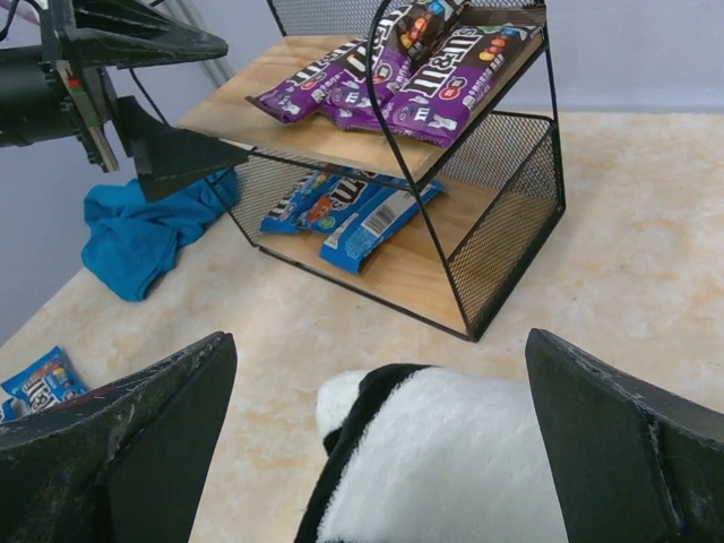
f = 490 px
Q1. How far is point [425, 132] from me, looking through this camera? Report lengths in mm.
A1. 275 millimeters

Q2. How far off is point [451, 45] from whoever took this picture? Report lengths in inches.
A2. 12.1 inches

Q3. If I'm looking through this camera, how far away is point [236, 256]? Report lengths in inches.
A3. 22.8 inches

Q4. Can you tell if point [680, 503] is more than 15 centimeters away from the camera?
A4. nope

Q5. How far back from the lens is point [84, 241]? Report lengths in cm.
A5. 74.5 centimeters

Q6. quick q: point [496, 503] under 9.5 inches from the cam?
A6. yep

